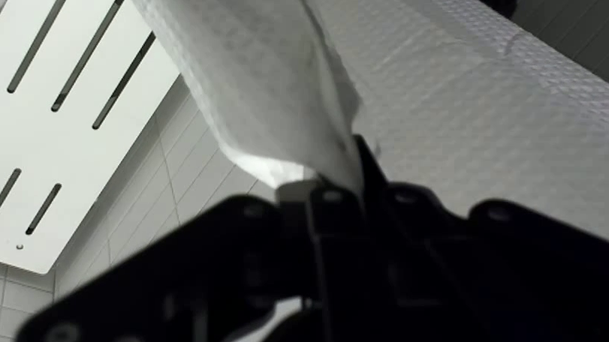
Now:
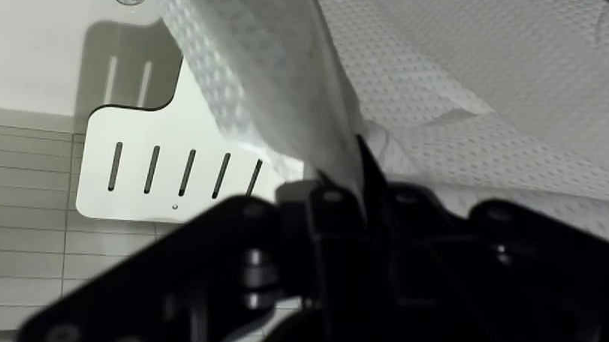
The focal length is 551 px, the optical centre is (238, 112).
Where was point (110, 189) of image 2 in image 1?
out of view
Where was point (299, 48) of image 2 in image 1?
moved
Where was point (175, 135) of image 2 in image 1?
out of view
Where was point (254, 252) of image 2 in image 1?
on the gripper
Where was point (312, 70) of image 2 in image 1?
moved
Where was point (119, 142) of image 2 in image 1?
out of view
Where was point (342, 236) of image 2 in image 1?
on the gripper
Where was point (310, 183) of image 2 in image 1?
on the gripper
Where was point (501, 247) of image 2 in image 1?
on the gripper
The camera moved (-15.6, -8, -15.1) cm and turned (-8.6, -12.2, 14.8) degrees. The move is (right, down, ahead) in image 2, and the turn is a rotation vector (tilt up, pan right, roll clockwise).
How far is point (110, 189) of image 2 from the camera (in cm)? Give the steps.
Same point in image 1: out of view, so can't triangulate
Depth by eye ≈ 136.7 cm
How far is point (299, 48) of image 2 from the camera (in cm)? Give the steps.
Same point in image 1: it moved, so can't triangulate
Depth by eye ≈ 15.5 cm
